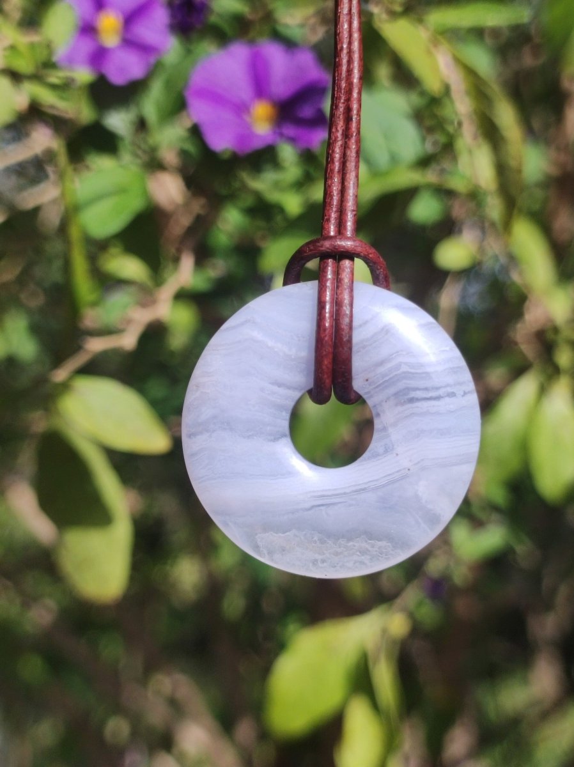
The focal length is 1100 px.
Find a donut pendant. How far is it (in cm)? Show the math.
Location: (304, 489)
Edges: (182, 429), (479, 441)
Size in the image = √((479 - 182)² + (441 - 429)²) = 297 px
Real size ≈ 4.0 cm
Depth = focal length × real size / size in the image = 1100 × 4.0 / 297 = 14.8 cm
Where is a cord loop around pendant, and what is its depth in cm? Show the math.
Location: (335, 308)
Edges: (326, 402), (337, 234)
Size in the image = √((337 - 326)² + (402 - 234)²) = 168 px
Real size ≈ 2.2 cm
Depth = focal length × real size / size in the image = 1100 × 2.2 / 168 = 14.4 cm
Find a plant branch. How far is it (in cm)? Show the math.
Location: (133, 322)
Edges: (54, 382), (194, 262)
Size in the image = √((194 - 54)² + (382 - 262)²) = 184 px
Real size ≈ 3.7 cm
Depth = focal length × real size / size in the image = 1100 × 3.7 / 184 = 22.1 cm
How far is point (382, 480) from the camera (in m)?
0.15
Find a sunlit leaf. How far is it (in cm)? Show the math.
Location: (85, 514)
Edges: (62, 432), (110, 601)
Size in the image = √((110 - 62)² + (601 - 432)²) = 176 px
Real size ≈ 3.1 cm
Depth = focal length × real size / size in the image = 1100 × 3.1 / 176 = 19.4 cm
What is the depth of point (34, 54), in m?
0.20
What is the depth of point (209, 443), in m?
0.15
